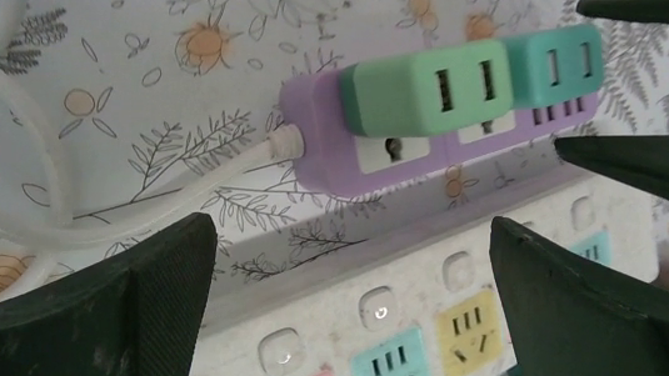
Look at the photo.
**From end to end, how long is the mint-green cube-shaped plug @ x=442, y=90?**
roughly 6 centimeters

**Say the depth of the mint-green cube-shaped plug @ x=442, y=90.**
roughly 15 centimeters

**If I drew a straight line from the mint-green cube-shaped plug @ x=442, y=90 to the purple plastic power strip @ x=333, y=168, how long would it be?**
roughly 5 centimeters

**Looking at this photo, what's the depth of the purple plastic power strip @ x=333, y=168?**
roughly 18 centimeters

